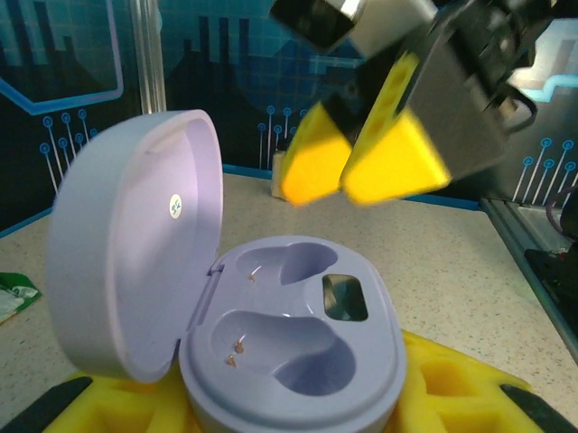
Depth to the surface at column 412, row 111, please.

It's roughly 12.9 cm from the lens.

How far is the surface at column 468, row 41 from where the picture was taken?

14.6 cm or so.

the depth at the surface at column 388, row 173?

It's about 13.8 cm away.

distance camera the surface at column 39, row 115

The depth is 54.7 cm.

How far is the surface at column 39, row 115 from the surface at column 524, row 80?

About 81.0 cm apart.

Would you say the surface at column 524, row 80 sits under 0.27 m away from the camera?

nope

